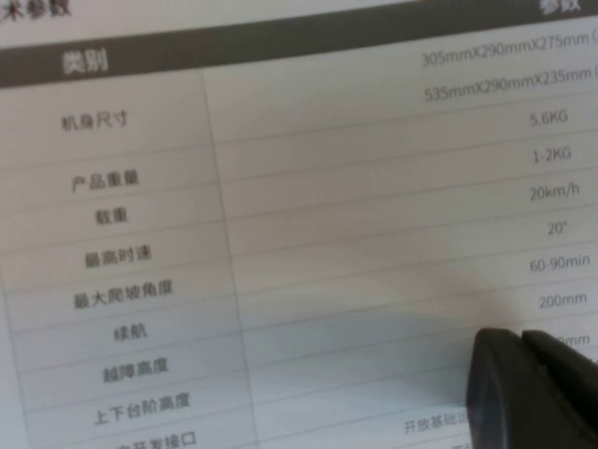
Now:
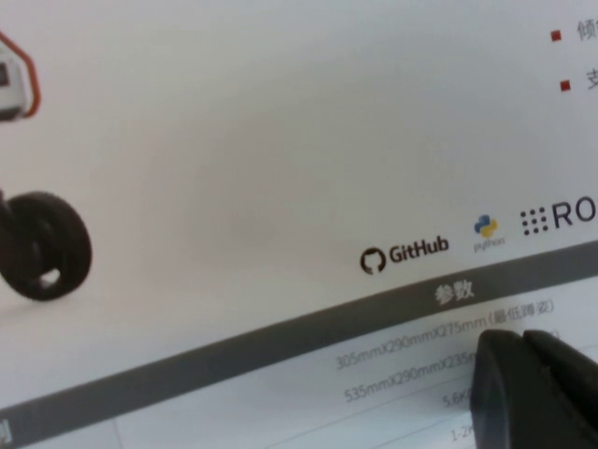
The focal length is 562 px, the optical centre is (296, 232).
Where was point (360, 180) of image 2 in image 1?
out of view
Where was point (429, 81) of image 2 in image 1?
out of view
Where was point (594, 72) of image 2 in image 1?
out of view
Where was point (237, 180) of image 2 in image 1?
out of view
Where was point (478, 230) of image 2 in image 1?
out of view
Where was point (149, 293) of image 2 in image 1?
out of view
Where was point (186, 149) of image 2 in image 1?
out of view
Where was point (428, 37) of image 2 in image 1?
out of view
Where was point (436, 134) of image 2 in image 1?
out of view
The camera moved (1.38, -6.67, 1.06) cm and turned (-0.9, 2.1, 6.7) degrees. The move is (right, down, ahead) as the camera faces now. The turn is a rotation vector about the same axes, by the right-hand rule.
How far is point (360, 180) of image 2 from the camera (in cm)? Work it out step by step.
Same point in image 1: out of view, so can't triangulate
Depth: about 10.7 cm
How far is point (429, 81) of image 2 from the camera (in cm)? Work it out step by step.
Same point in image 1: out of view, so can't triangulate
Depth: about 10.9 cm
